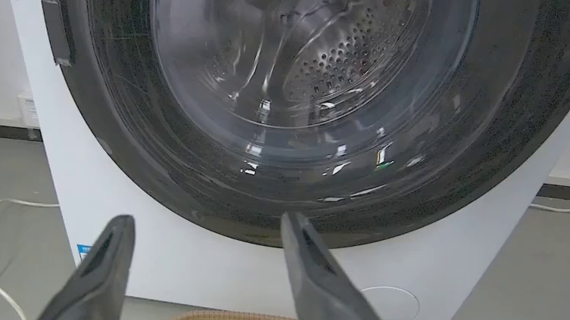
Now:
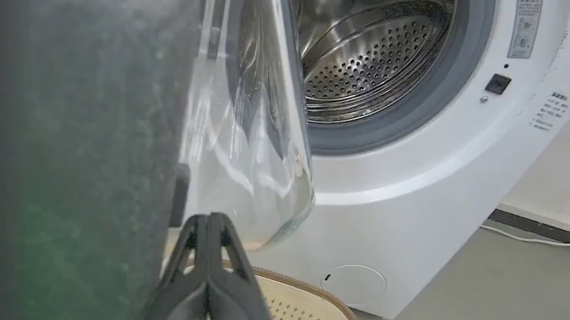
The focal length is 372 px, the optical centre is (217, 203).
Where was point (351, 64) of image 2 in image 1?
[333, 55]
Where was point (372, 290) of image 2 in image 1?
[405, 312]
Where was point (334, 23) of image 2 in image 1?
[304, 14]
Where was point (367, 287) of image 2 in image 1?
[398, 309]
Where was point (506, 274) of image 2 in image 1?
[558, 256]
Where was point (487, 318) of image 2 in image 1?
[548, 315]
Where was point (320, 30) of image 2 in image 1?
[290, 25]
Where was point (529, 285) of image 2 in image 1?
out of view
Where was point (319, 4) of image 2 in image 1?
out of view
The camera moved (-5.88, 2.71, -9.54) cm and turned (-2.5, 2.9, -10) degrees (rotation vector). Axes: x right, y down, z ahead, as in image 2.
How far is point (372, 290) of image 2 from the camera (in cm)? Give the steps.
Same point in image 1: (405, 312)
Lens distortion: small
Without the rotation = (405, 312) rotated by (2.5, -2.9, 10) degrees = (360, 321)
Disparity in y = 321 - 290 = 31 px
Pixels from centre = 321 - 203 = 118 px
Depth = (focal length × move down - pixels from centre × move ahead) / disparity = (372 × 2.71 - 118 × (-9.54)) / 31 = (1008.12 - (-1125.72)) / 31 = 2133.84 / 31 = 68.8 cm
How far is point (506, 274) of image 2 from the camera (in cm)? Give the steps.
Same point in image 1: (558, 256)
Lens distortion: too large to triangulate
Estimated depth ≈ 94.2 cm
